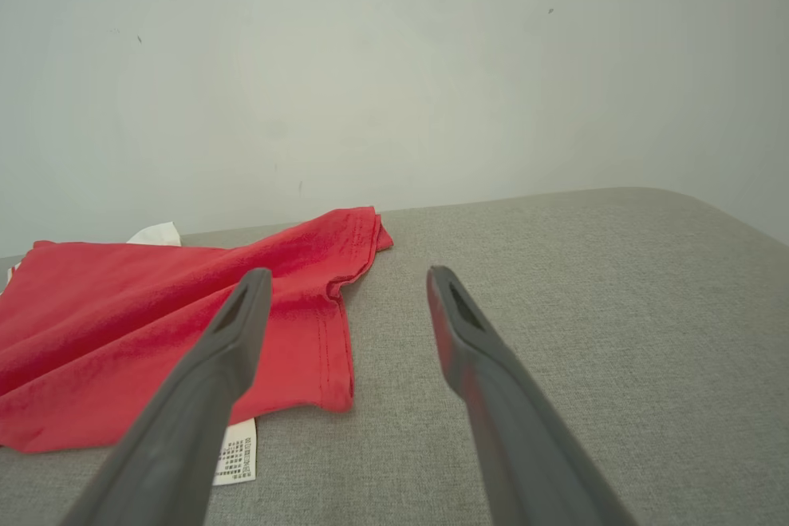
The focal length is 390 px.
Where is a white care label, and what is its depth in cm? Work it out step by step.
Pixel: (236, 463)
Edge pixels: (234, 425), (234, 483)
Size in pixels = 483 − 425 = 58 px
Real size ≈ 3.0 cm
Depth = focal length × real size ÷ size in pixels = 390 × 3.0 ÷ 58 = 20.2 cm
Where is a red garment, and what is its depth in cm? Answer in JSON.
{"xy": [33, 381], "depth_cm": 24.8}
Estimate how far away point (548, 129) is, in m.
0.582
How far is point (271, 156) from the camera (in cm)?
62.0
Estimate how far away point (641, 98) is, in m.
0.553
